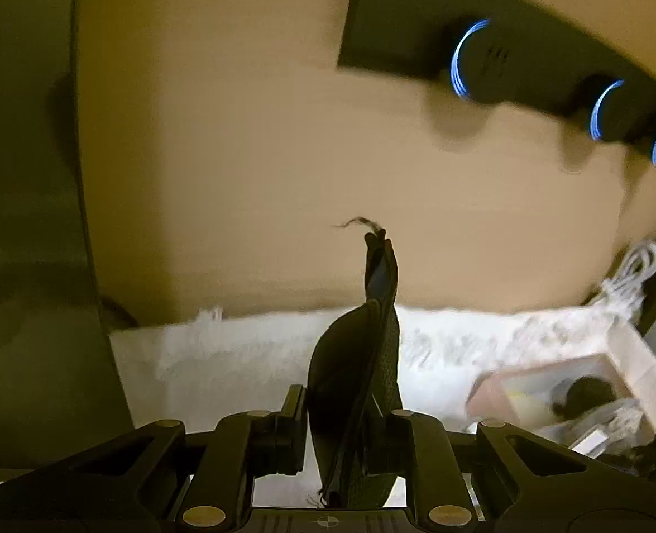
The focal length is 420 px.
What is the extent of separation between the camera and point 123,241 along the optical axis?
263 mm

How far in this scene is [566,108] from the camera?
11.26 inches

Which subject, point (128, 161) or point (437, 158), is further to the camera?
point (437, 158)

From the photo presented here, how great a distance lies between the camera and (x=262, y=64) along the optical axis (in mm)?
227

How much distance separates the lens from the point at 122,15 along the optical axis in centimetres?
17.8

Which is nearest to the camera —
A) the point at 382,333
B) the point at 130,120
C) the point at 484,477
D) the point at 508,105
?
the point at 484,477

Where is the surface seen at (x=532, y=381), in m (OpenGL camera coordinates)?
(0.219, -0.120, -0.384)

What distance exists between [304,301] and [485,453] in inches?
11.21

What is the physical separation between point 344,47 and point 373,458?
23.0cm

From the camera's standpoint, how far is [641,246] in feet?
1.361

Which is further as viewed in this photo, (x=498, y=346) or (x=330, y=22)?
(x=498, y=346)

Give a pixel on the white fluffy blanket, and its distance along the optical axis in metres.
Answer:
[242,355], 0.300 metres

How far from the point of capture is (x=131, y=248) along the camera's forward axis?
0.881 feet

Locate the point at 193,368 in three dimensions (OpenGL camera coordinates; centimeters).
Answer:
(-10.0, -7.4, -28.4)

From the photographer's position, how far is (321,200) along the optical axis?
30.4cm

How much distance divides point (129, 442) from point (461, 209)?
13.38 inches

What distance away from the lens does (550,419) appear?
36.7 cm

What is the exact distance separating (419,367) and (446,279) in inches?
3.94

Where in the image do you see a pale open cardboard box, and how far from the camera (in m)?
(643, 372), 0.415 m
